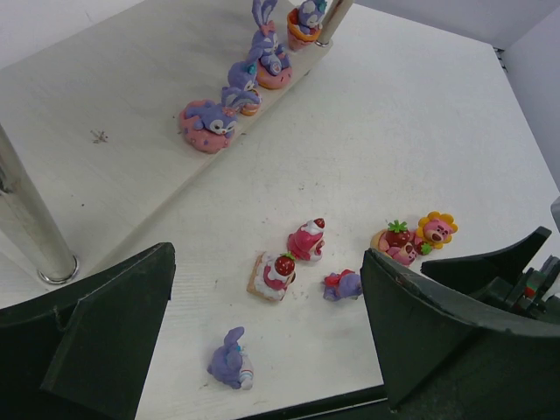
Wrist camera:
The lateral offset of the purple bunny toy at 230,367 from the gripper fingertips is 39 mm left.
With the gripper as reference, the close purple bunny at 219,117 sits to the left.
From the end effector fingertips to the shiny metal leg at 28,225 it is 126 mm.
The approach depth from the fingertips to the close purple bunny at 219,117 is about 203 mm.
